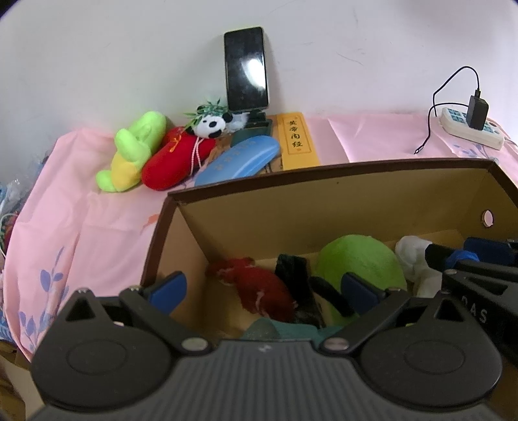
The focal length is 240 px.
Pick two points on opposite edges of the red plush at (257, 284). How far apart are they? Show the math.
True size ≈ 3.8 cm
Edge pixels: (241, 303), (270, 271)
Size in the image = sqrt((270 - 241)^2 + (303 - 271)^2) = 43 px
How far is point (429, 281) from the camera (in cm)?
16.8
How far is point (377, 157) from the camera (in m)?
0.363
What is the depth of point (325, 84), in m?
0.429
